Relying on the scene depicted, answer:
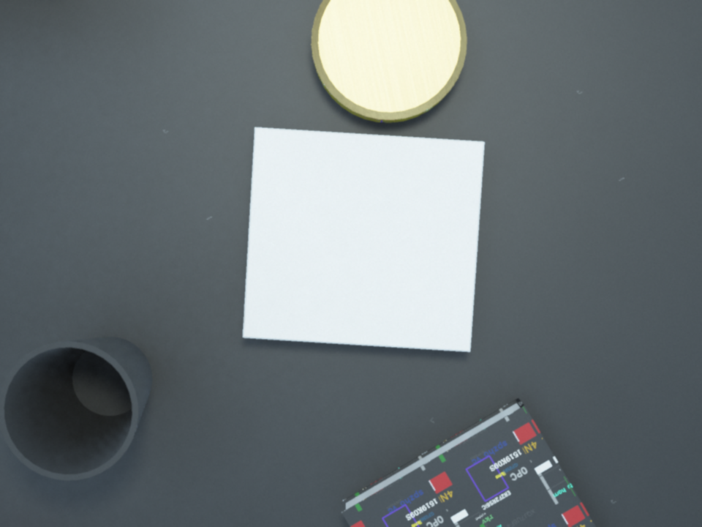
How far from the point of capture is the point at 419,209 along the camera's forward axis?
2.255ft

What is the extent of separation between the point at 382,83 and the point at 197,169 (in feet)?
0.395

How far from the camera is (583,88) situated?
71.3cm

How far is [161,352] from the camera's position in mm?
722

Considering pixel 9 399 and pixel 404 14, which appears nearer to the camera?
pixel 9 399

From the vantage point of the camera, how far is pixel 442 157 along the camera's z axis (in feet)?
2.250

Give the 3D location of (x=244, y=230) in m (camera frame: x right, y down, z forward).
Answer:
(-0.061, -0.019, 0.718)

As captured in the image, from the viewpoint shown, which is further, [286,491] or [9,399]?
[286,491]

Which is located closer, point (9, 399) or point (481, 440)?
point (9, 399)

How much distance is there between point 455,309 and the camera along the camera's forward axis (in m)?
0.691

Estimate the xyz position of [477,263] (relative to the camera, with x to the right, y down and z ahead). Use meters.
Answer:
(0.073, 0.000, 0.719)

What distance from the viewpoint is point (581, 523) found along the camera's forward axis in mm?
701

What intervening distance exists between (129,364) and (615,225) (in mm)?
287

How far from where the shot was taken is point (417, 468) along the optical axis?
0.699 meters

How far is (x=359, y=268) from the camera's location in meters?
0.689

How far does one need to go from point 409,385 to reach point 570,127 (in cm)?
17.4

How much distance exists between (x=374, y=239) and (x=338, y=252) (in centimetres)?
2.1
